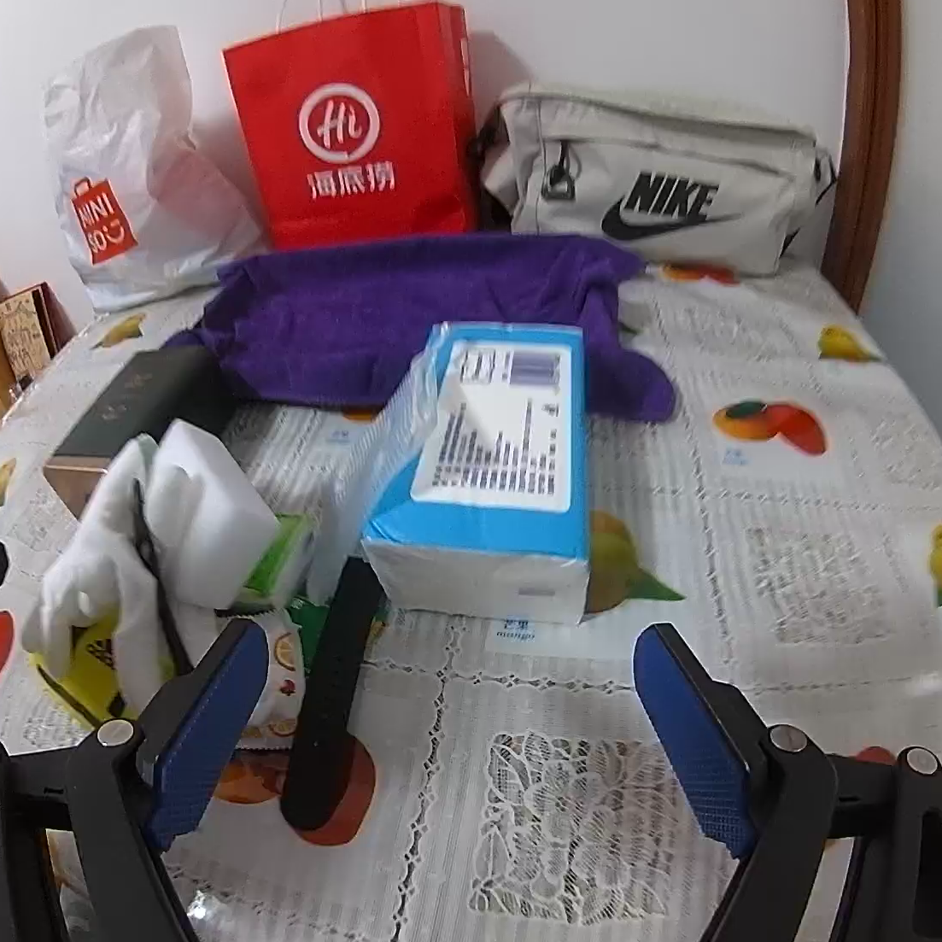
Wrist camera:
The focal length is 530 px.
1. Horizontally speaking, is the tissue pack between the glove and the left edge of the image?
no
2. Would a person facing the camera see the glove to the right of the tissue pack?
yes
